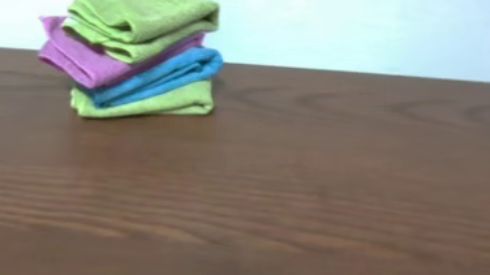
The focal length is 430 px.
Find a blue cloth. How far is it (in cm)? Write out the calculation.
Location: (194, 64)
Opposite edges: (92, 99), (220, 56)
Size in the image = sqrt((220 - 92)**2 + (99 - 56)**2) = 135 px
Real size ~ 15.2 cm
Depth = focal length * real size / size in the image = 430 * 15.2 / 135 = 48.4 cm
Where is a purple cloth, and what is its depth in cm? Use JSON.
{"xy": [78, 57], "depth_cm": 42.1}
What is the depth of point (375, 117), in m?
0.49
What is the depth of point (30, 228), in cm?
32.8
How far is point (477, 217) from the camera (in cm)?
36.6
